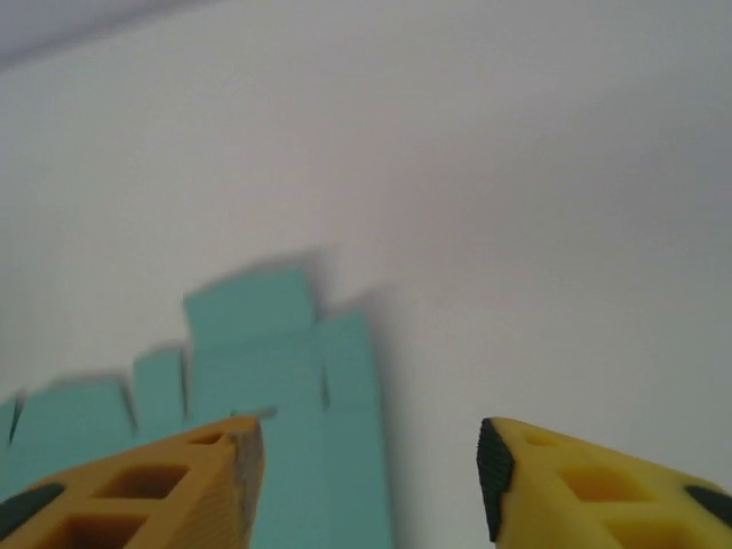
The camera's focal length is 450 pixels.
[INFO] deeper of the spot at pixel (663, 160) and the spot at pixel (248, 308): The spot at pixel (248, 308)
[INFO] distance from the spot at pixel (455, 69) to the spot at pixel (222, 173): 18.9 centimetres
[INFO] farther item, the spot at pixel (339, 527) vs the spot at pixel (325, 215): The spot at pixel (325, 215)
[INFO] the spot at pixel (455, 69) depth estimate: 31.0 centimetres
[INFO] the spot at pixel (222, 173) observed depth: 34.5 centimetres
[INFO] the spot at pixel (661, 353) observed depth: 22.0 centimetres
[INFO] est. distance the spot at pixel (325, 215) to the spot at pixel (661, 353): 21.0 centimetres
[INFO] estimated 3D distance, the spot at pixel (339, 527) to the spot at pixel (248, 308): 14.4 centimetres
